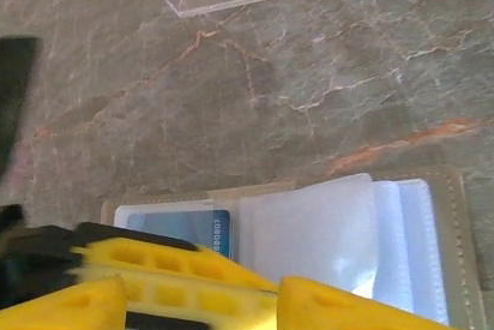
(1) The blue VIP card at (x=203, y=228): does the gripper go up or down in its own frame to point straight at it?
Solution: Shift down.
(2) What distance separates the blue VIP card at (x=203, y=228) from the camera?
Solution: Somewhere near 7.9 in.
